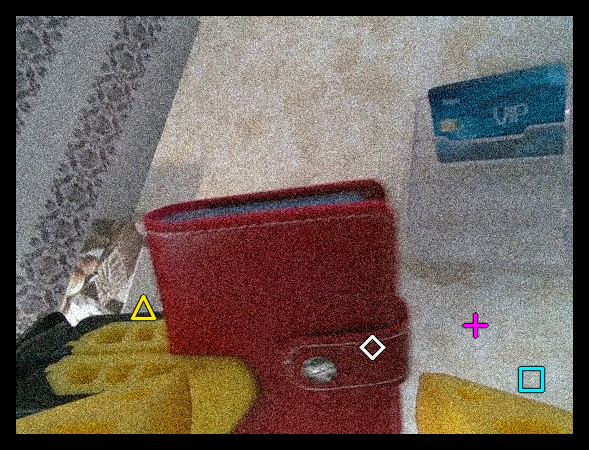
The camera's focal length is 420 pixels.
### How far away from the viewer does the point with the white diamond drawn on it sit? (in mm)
125 millimetres

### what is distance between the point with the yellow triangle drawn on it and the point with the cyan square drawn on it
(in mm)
443 millimetres

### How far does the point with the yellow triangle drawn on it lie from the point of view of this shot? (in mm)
538 millimetres

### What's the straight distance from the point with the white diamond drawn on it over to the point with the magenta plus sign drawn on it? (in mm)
210 millimetres

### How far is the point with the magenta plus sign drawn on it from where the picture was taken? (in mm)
301 millimetres

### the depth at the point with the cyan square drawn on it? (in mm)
268 millimetres

